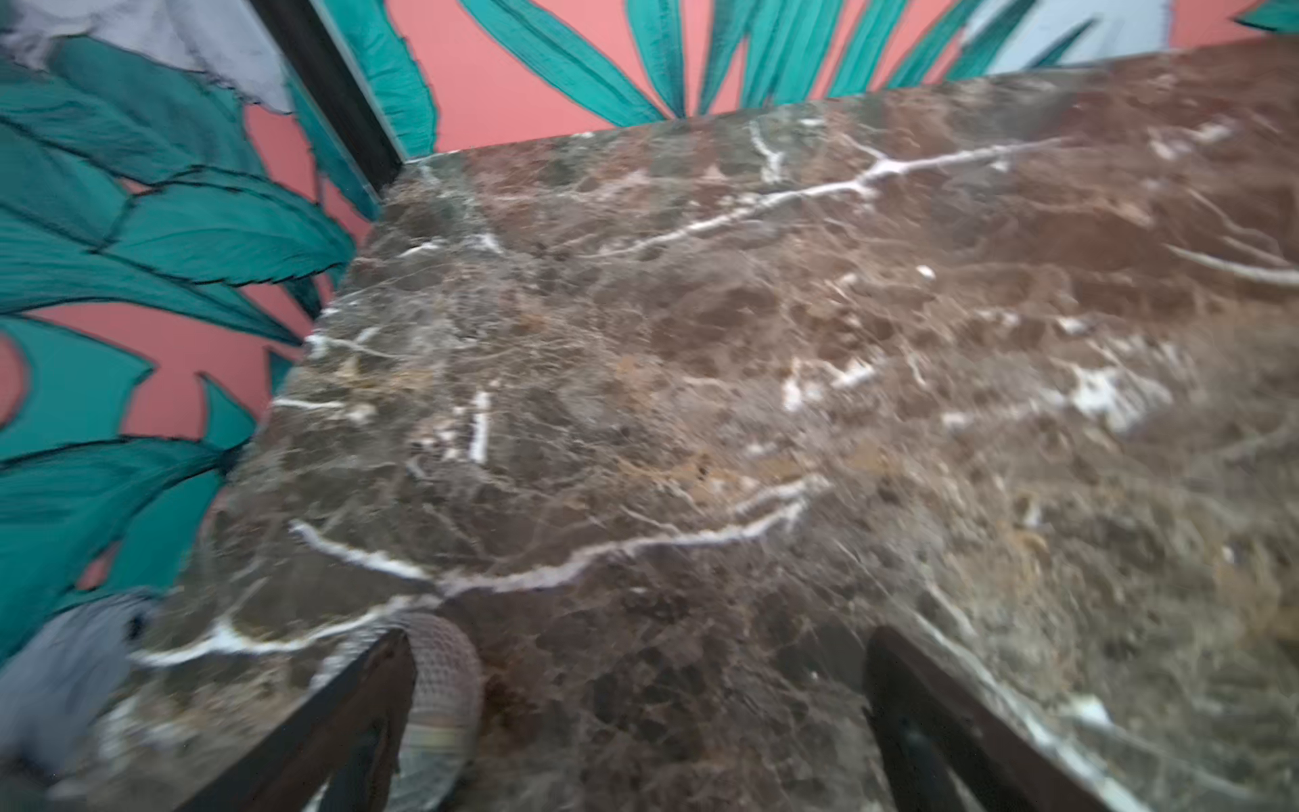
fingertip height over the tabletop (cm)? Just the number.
7.2

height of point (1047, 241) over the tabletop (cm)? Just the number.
0.0

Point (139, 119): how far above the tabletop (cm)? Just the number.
9.6

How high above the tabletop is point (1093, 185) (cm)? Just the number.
0.0

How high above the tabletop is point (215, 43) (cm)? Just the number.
9.9

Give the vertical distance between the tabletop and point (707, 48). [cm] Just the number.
2.4

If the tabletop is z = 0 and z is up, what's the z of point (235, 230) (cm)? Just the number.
2.9

